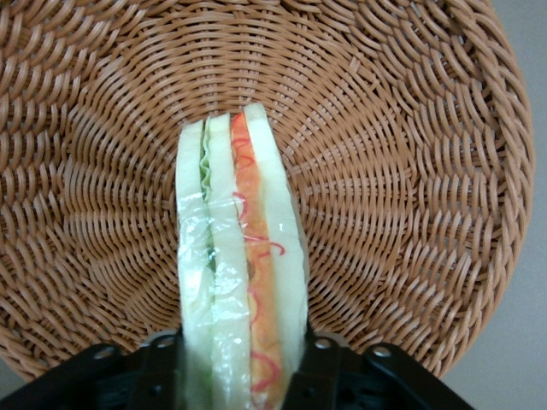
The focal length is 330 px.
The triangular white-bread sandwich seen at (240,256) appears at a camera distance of 12.8 centimeters.
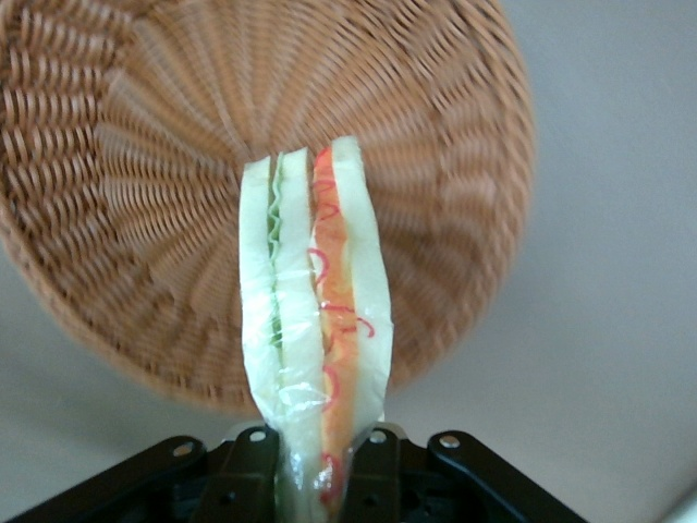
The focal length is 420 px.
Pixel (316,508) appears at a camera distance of 10.8 centimeters.
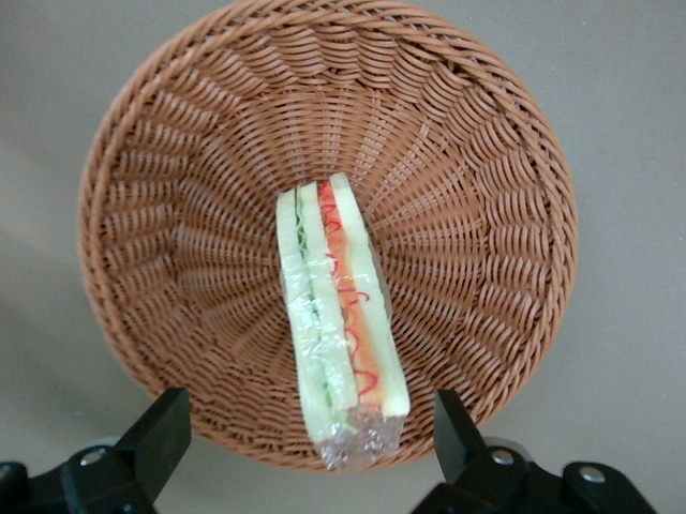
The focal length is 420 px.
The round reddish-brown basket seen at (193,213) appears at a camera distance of 28.3 centimeters.
